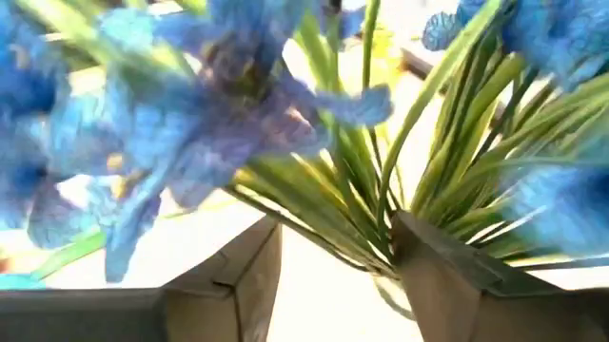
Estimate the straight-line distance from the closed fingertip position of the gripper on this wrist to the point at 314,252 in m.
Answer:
0.186

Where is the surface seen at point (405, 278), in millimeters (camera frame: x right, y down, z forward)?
(29, 32, 92)

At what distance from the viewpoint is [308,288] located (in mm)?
266

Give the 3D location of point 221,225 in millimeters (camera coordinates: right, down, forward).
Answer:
(-87, 52, 305)

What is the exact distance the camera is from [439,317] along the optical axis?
73 mm

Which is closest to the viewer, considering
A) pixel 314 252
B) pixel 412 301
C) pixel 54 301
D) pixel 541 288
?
pixel 54 301

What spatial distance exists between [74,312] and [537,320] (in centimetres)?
6.2

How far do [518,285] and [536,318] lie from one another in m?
0.013

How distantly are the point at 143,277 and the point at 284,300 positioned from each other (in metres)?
0.129

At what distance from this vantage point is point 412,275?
0.087m

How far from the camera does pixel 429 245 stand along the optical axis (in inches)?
3.03

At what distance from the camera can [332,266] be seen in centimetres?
27.8

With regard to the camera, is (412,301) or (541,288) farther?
(412,301)

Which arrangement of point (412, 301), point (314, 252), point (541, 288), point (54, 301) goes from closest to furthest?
1. point (54, 301)
2. point (541, 288)
3. point (412, 301)
4. point (314, 252)

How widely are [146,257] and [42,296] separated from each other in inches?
11.18

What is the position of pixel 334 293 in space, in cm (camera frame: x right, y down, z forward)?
(2.2, 10.3, 26.3)

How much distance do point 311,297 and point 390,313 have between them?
6.6 centimetres

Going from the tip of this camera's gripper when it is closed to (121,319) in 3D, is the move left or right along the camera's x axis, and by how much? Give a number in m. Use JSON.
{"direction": "left", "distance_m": 0.033}

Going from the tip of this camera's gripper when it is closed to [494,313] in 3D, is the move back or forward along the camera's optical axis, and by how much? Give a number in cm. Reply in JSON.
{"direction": "back", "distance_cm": 5.5}

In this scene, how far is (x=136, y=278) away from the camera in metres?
0.272

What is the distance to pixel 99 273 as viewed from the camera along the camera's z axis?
0.274 metres

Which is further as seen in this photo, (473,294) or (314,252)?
(314,252)

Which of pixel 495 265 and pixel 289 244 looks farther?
pixel 289 244

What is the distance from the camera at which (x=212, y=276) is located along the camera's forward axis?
61 mm

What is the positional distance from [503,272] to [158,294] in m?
0.064

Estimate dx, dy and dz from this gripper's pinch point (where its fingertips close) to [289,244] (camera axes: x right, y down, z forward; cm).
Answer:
(-2.9, 5.0, 18.3)

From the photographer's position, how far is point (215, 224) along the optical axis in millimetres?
306
